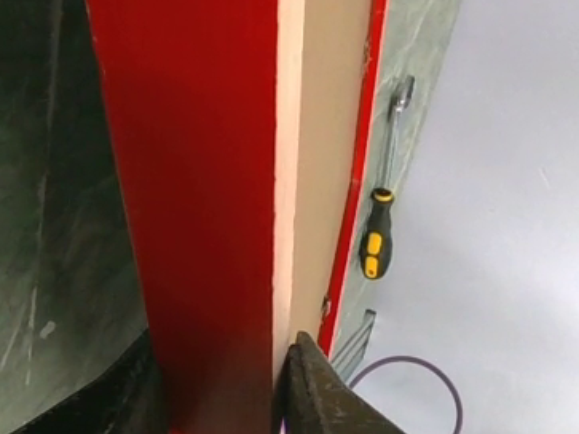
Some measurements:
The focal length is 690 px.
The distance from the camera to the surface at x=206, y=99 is 8 cm.
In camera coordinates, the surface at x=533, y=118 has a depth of 76 cm.
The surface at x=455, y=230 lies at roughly 83 cm from the camera.
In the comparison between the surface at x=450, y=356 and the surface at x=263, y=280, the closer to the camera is the surface at x=263, y=280.
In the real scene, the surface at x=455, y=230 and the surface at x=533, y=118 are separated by 15 cm, point to point.
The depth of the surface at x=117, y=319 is 29 cm.
